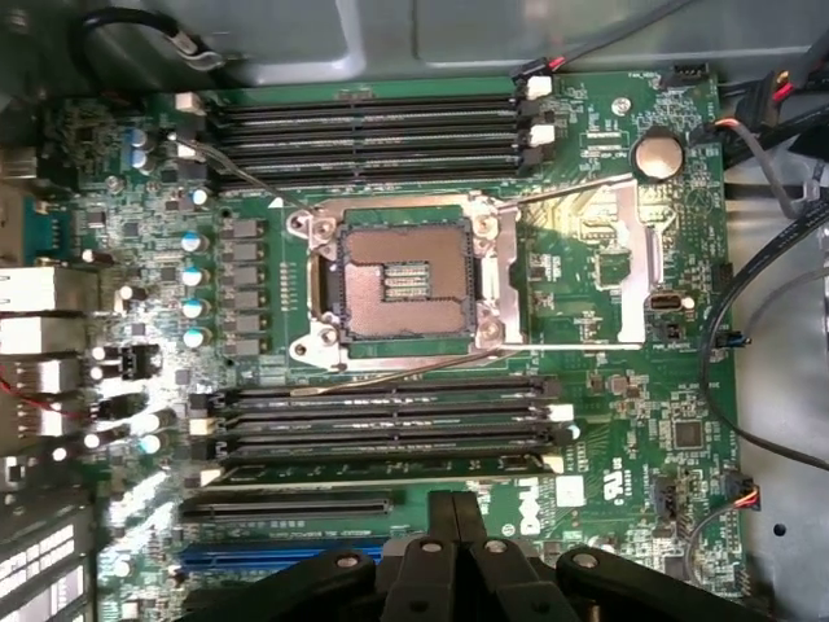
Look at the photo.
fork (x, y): no fork in this image
